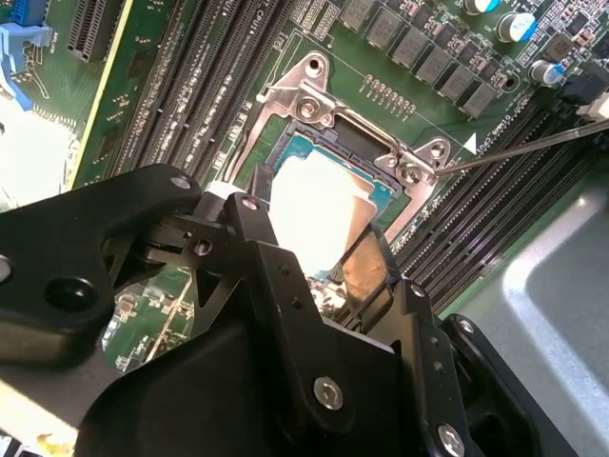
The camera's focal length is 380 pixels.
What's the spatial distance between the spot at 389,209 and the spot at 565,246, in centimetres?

7.5 centimetres.

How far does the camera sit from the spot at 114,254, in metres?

0.080 metres.

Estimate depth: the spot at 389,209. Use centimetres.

15.4 centimetres.

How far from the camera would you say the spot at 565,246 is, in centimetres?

15.4 centimetres.

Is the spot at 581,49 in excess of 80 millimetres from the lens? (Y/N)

Y.

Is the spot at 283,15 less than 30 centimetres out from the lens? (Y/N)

Y.

